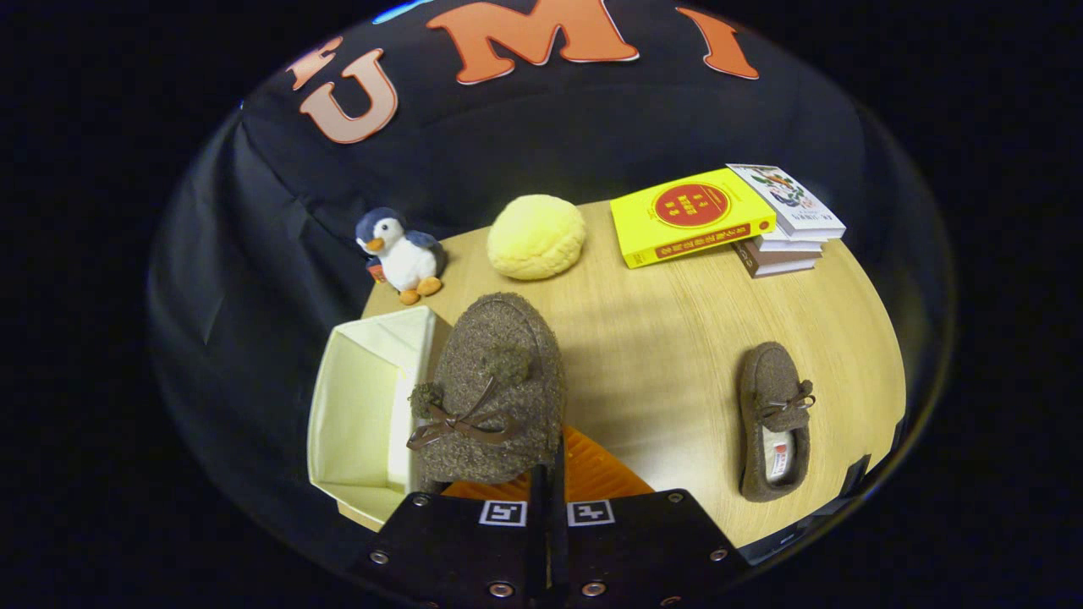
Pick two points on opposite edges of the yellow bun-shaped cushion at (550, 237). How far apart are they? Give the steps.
Real size ≈ 15.3 cm
Edge pixels: (488, 237), (584, 237)
Apparent size = 584 - 488 = 96 px
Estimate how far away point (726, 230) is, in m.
0.34
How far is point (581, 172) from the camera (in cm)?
54.6
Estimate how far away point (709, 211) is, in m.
0.37
